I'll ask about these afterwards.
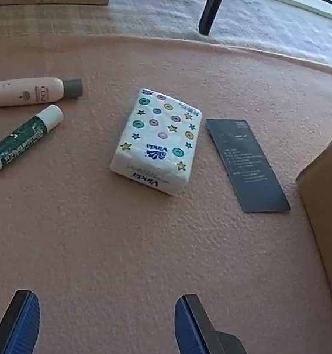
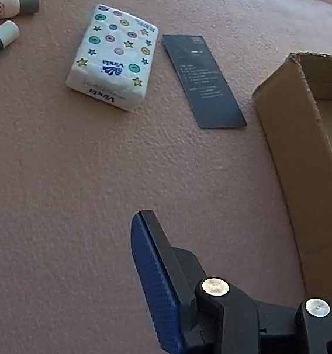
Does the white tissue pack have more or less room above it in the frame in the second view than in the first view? Less
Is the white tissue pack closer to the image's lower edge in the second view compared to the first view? No
